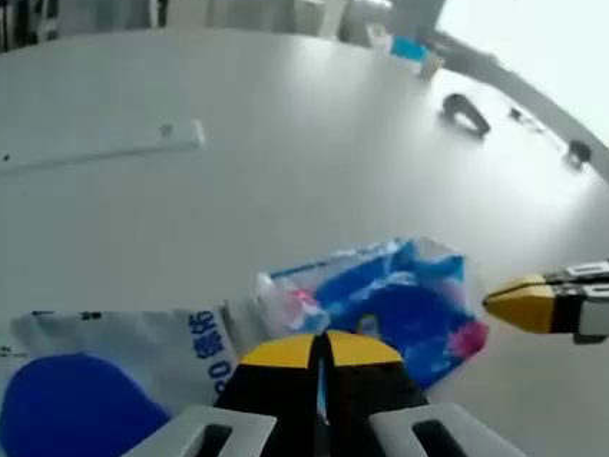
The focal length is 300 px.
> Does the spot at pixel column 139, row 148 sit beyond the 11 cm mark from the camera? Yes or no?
yes
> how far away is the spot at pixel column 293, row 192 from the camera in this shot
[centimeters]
27.5 cm
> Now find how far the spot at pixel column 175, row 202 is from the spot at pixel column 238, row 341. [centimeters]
13.3 cm
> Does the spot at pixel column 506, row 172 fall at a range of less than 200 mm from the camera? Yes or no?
no
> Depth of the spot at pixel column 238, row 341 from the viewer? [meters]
0.152 m
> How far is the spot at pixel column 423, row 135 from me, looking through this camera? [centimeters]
45.4 cm
